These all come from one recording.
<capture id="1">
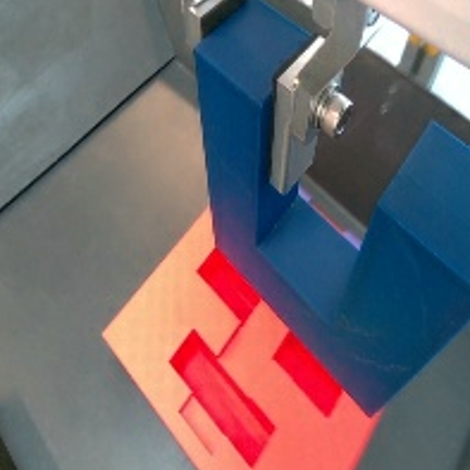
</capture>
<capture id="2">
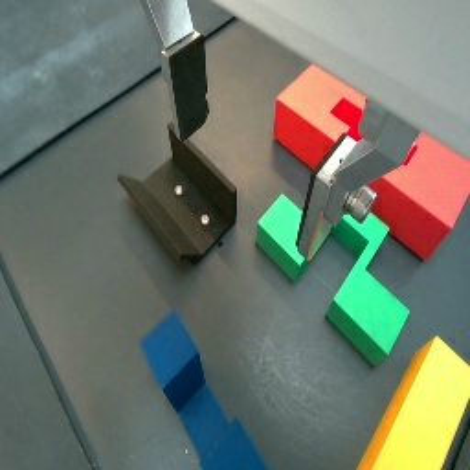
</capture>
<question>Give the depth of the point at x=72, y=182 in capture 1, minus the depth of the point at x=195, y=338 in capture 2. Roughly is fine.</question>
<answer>20 centimetres.</answer>
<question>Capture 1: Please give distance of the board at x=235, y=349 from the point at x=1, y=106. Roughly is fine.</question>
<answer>Approximately 38 centimetres.</answer>
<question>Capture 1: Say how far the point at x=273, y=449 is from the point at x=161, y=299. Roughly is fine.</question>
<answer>Approximately 15 centimetres.</answer>
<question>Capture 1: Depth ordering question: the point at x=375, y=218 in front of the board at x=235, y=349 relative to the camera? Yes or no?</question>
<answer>Yes.</answer>
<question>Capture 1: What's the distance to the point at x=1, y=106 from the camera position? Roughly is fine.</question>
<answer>Approximately 47 centimetres.</answer>
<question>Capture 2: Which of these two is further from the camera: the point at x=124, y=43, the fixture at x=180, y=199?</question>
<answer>The point at x=124, y=43.</answer>
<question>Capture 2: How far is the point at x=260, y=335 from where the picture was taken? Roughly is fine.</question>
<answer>Approximately 30 centimetres.</answer>
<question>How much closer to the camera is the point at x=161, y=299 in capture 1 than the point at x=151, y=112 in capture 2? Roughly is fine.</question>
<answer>7 centimetres.</answer>
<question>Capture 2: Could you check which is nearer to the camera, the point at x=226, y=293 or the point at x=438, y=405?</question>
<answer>The point at x=438, y=405.</answer>
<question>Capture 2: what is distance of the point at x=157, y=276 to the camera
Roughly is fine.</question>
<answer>Approximately 33 centimetres.</answer>
